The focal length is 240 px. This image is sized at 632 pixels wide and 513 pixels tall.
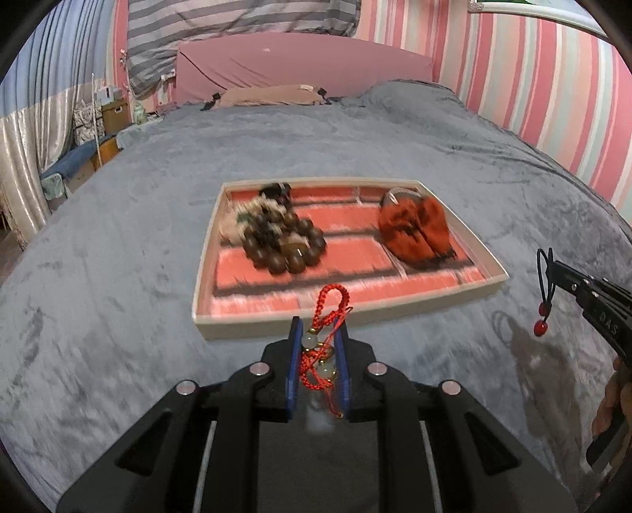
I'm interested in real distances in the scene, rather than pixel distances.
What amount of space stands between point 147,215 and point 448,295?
42.7 cm

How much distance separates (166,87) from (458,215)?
2.081 meters

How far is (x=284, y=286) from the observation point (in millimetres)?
239

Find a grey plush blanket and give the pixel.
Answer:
[98, 296]

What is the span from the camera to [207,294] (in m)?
0.209

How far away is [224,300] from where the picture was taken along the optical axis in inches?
8.64

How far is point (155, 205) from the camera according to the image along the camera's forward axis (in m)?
0.346

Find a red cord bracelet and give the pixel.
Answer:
(324, 343)

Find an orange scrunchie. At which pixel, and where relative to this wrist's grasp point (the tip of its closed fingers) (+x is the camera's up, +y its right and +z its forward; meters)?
[414,229], offset (0.069, 0.113, 0.131)

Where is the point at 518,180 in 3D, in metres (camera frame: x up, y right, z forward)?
(0.215, 0.551, 0.470)

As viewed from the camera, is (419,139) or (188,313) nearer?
(188,313)

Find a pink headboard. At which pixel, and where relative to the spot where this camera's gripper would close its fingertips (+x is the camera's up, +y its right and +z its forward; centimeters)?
(300, 66), offset (137.8, -11.7, 117.8)

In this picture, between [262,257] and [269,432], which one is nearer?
[269,432]

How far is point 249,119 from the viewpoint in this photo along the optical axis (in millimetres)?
827

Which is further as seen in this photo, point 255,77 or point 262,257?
point 255,77

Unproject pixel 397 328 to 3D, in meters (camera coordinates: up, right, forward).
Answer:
(-0.063, 0.073, 0.207)

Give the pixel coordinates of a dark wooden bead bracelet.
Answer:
(284,246)

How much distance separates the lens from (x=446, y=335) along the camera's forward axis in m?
0.202

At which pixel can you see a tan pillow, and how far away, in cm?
[273,94], 127.3 cm

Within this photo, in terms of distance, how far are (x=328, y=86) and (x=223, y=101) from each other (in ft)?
2.436

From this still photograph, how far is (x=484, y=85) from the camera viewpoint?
987 millimetres

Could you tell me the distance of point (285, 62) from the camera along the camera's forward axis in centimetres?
127.7

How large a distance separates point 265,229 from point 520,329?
325 mm
